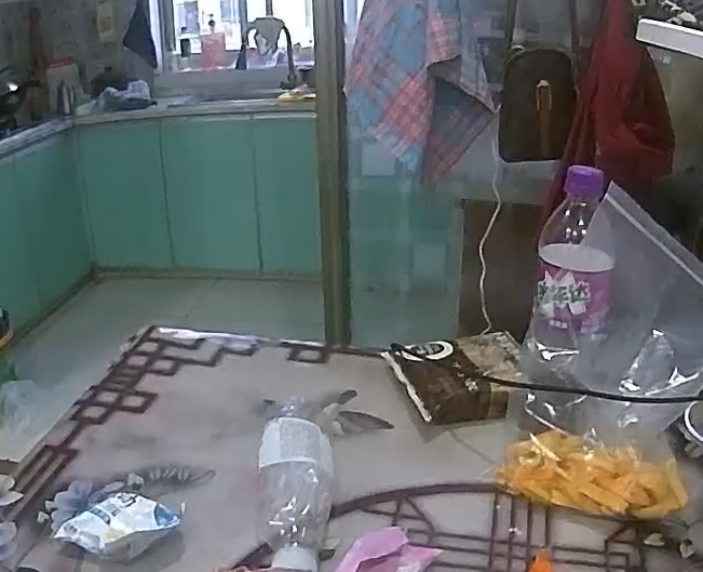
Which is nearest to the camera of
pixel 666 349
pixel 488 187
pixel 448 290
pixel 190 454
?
pixel 666 349

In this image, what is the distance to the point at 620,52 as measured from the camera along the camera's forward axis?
889mm

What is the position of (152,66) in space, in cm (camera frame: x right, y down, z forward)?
(-96.4, -111.6, 308.1)

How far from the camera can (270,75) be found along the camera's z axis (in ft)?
9.444

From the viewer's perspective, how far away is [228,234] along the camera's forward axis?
281.2 cm

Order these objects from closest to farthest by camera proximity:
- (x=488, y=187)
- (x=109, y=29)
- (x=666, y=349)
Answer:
(x=666, y=349) → (x=488, y=187) → (x=109, y=29)

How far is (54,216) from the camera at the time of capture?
2613 millimetres

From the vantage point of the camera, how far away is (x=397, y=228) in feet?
3.965

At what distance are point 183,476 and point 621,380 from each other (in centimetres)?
38.0

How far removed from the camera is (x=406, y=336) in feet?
4.295

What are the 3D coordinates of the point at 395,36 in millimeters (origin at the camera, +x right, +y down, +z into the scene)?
(70, -393, 989)

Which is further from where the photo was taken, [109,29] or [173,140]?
[109,29]

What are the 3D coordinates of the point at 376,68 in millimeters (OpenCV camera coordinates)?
(40, -347, 1020)

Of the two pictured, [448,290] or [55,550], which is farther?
[448,290]

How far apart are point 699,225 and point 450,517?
0.794 m

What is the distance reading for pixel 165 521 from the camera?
481 millimetres

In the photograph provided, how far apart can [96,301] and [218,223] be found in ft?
2.054

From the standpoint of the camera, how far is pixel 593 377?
50.4 cm

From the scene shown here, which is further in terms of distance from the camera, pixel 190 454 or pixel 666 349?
pixel 190 454

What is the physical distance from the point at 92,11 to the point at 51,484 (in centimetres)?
312.9

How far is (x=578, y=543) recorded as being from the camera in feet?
1.521

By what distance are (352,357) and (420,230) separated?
0.516 meters

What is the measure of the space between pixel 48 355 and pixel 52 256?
0.520 m
